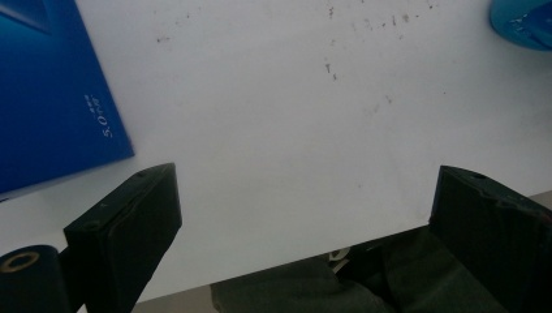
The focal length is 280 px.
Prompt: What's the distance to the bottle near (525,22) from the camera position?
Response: 21.2 cm.

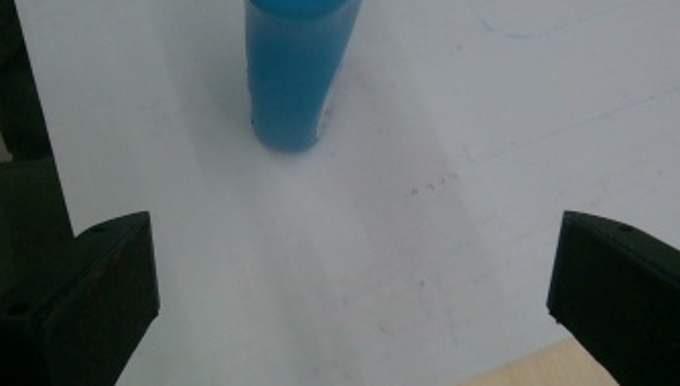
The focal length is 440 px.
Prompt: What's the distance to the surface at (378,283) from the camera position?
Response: 27.1 cm.

